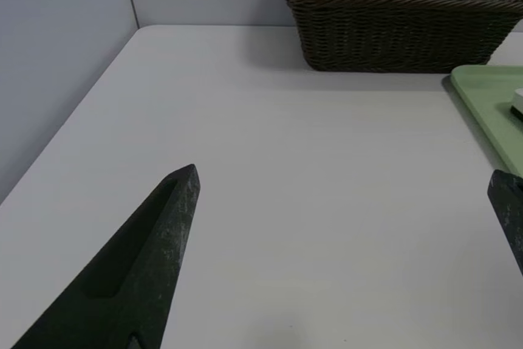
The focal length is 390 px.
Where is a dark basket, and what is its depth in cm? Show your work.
Location: (387, 19)
Edges: (296, 20), (519, 20)
Size in pixels = 519 - 296 = 223 px
Physical size ≈ 25.2 cm
Distance = focal length · physical size / size in pixels = 390 · 25.2 / 223 = 44.1 cm
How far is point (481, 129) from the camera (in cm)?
41.0
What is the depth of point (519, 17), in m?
0.43
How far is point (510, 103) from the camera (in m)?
0.45
